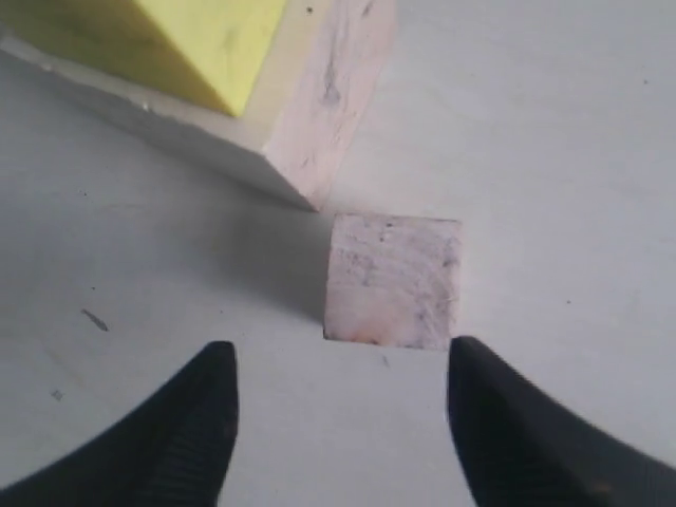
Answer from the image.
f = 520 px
If the end effector should aim straight at the small cube at 393,281, what in-plane move is needed?
Answer: 1.6 cm to the right, then 0.6 cm up
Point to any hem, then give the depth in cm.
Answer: I can't find the hem in this picture.
